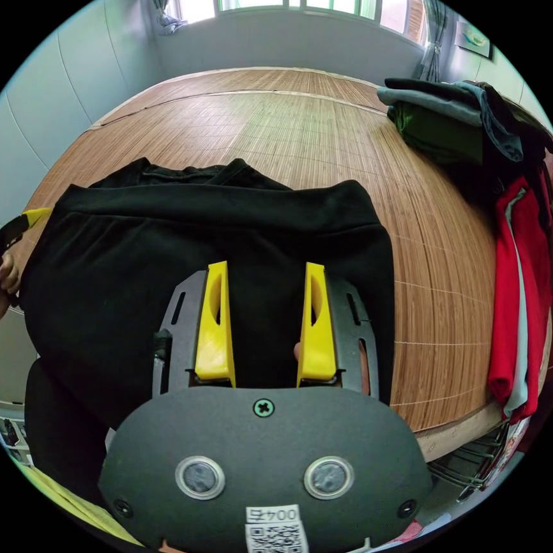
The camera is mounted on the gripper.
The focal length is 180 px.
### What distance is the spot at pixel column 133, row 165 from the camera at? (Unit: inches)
8.5 inches

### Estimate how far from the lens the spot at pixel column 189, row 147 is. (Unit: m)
0.257 meters

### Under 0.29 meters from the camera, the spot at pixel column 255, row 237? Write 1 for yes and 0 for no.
1

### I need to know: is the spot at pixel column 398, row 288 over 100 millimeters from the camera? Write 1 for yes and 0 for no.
1

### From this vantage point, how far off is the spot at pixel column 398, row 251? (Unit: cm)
19.1 centimeters

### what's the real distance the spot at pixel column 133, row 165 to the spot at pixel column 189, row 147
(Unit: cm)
11.1 centimeters

